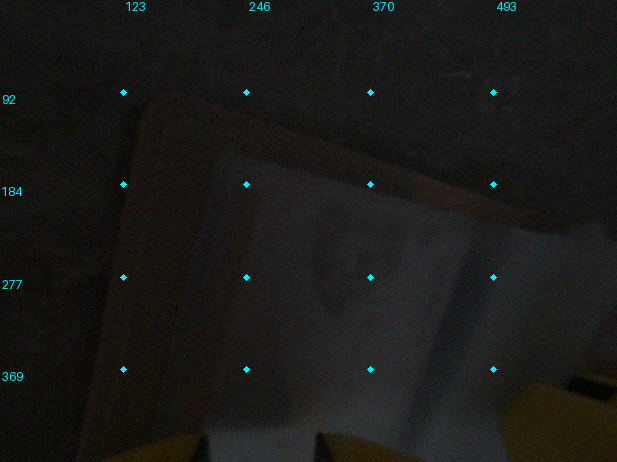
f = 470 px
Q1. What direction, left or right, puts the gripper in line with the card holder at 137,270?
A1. left

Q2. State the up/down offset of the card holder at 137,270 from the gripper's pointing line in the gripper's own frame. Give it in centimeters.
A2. up by 3.7

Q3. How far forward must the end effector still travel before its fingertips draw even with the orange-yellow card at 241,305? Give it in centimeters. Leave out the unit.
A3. 1.0

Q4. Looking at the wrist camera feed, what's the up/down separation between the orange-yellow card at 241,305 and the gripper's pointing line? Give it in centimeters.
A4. up by 2.9

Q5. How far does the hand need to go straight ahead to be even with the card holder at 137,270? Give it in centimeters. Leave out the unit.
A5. 0.8

